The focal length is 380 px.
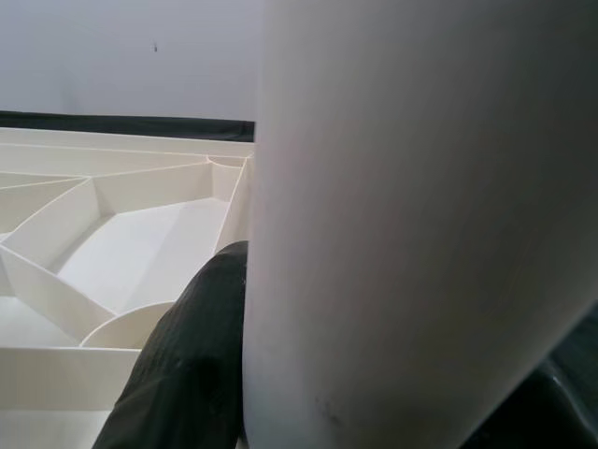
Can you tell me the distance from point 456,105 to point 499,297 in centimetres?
2.8

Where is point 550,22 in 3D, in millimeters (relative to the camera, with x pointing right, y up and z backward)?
(27, 21, -40)

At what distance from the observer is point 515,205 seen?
48mm

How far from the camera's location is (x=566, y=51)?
4.1 cm

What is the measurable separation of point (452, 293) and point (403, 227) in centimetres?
1.3

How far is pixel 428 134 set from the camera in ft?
0.152

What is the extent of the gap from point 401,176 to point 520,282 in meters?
0.024

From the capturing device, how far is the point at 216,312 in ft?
0.198

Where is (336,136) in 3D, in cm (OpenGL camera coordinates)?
(0.5, 1.1, -5.0)

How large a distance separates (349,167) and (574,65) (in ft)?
0.089

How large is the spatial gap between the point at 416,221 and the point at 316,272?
17 mm

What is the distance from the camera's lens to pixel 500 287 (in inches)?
2.08

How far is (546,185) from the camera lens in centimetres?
4.6

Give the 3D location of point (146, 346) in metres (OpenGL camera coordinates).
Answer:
(-0.024, -0.021, -0.060)

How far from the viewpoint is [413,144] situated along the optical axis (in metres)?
0.047

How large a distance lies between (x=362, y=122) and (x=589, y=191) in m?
0.029

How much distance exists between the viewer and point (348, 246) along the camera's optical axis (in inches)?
2.12

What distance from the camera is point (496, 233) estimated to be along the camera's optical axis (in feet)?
0.163
